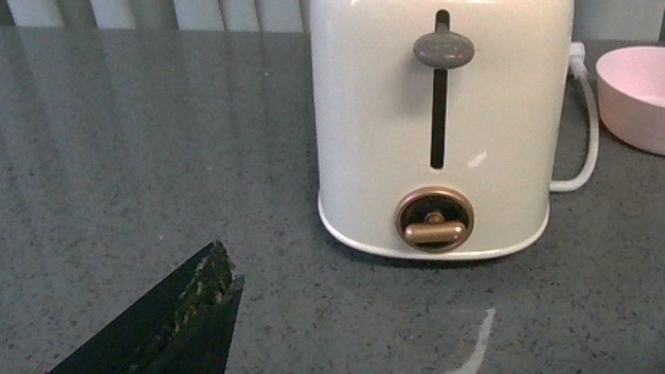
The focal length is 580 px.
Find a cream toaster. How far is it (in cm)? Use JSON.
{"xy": [441, 42], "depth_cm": 21.6}
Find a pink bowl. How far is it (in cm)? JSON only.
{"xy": [661, 121], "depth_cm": 38.9}
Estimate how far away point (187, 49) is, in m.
0.565
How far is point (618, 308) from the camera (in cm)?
28.6
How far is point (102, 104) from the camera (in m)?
0.466
